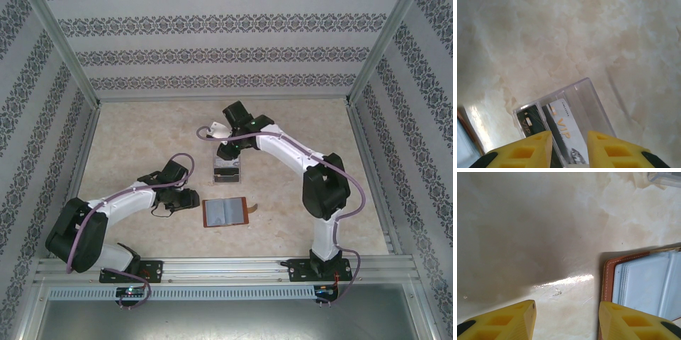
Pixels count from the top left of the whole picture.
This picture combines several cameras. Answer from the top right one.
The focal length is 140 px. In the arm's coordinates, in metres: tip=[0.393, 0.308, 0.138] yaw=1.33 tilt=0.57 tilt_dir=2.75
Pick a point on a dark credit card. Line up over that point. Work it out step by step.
Dark credit card: pixel (529, 121)
Spot straight below the gripper: (563, 121)
Gap right in the image: about -0.045 m
Gap up in the image: about -0.002 m
Image right, in the arm's axes = (cos(yaw), sin(yaw)) = (cos(1.33), sin(1.33)) = (0.238, 0.971)
Image up, in the arm's axes = (-sin(yaw), cos(yaw)) = (-0.971, 0.238)
Move = gap right * image right + gap up * image up = -0.045 * (0.238, 0.971) + (-0.002) * (-0.971, 0.238) = (-0.009, -0.044) m
New position = tip + move = (0.393, 0.308) + (-0.009, -0.044) = (0.384, 0.264) m
Distance to move = sqrt((-0.009)^2 + (-0.044)^2) = 0.045 m
Lined up before moving (within 0.02 m)? 0.045 >= 0.02, so no
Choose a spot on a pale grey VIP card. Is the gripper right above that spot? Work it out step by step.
Pale grey VIP card: pixel (565, 129)
Spot straight below the gripper: (563, 121)
Gap right in the image: about 0.003 m
Gap up in the image: about -0.011 m
Image right, in the arm's axes = (cos(yaw), sin(yaw)) = (cos(1.33), sin(1.33)) = (0.238, 0.971)
Image up, in the arm's axes = (-sin(yaw), cos(yaw)) = (-0.971, 0.238)
Move = gap right * image right + gap up * image up = 0.003 * (0.238, 0.971) + (-0.011) * (-0.971, 0.238) = (0.011, 0.000) m
New position = tip + move = (0.393, 0.308) + (0.011, 0.000) = (0.404, 0.308) m
Distance to move = sqrt(0.011^2 + 0.000^2) = 0.011 m
Lined up (within 0.02 m)? 0.011 < 0.02, so yes
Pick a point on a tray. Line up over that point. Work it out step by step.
Tray: pixel (593, 94)
Spot straight below the gripper: (563, 121)
Gap right in the image: about 0.051 m
Gap up in the image: about 0.034 m
Image right, in the arm's axes = (cos(yaw), sin(yaw)) = (cos(1.33), sin(1.33)) = (0.238, 0.971)
Image up, in the arm's axes = (-sin(yaw), cos(yaw)) = (-0.971, 0.238)
Move = gap right * image right + gap up * image up = 0.051 * (0.238, 0.971) + 0.034 * (-0.971, 0.238) = (-0.021, 0.058) m
New position = tip + move = (0.393, 0.308) + (-0.021, 0.058) = (0.372, 0.366) m
Distance to move = sqrt((-0.021)^2 + 0.058^2) = 0.062 m
Lined up before moving (within 0.02 m)? 0.062 >= 0.02, so no
